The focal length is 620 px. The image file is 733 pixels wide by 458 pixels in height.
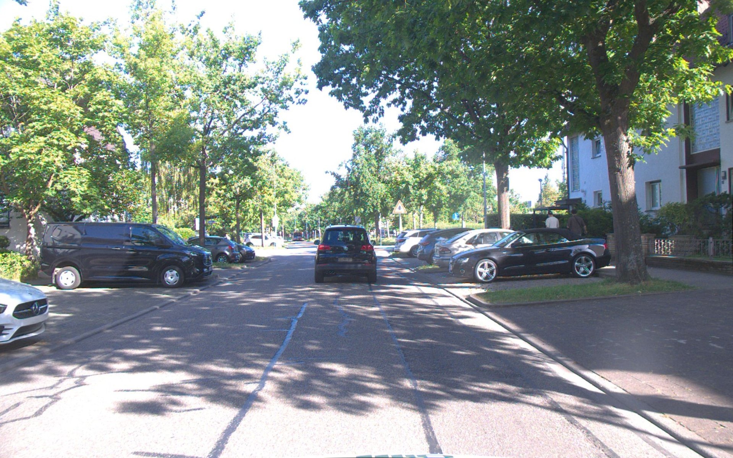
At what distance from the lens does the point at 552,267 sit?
17107 mm

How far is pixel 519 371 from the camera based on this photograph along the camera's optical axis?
6750 millimetres

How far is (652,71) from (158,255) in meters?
14.3

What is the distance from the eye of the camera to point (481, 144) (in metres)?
22.8

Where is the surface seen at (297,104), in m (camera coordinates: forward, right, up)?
(30.53, -3.71, 5.68)

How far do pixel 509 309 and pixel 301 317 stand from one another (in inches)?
155

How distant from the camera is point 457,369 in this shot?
6972 millimetres

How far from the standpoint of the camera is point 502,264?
17.0 metres

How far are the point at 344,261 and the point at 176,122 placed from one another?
8.29m

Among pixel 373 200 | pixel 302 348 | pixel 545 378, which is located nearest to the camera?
pixel 545 378

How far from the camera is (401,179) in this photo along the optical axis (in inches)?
1419

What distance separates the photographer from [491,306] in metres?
12.3

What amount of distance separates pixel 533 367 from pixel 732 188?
19457 mm

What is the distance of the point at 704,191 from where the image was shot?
2510cm

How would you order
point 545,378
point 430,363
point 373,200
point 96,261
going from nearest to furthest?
point 545,378
point 430,363
point 96,261
point 373,200

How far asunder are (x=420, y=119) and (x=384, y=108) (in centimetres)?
269

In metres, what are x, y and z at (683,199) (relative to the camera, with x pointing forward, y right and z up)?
(25.69, 12.97, 1.04)

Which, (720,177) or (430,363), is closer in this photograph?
(430,363)

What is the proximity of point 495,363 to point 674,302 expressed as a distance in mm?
5506

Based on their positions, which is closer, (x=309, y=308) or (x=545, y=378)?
(x=545, y=378)

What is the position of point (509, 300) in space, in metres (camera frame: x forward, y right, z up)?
(12.45, 2.76, -1.46)

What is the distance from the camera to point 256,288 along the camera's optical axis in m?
17.4

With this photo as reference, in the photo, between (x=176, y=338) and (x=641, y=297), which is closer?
(x=176, y=338)
